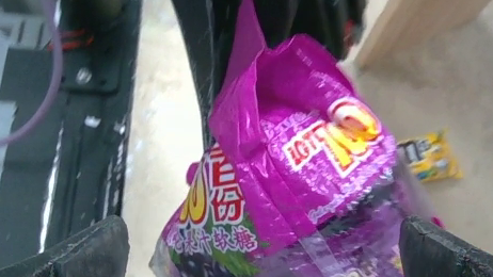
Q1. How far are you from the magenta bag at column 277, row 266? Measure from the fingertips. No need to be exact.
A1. 0.02 metres.

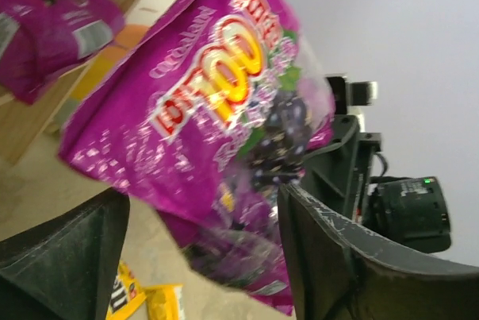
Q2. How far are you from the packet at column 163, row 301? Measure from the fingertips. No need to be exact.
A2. 0.38 metres.

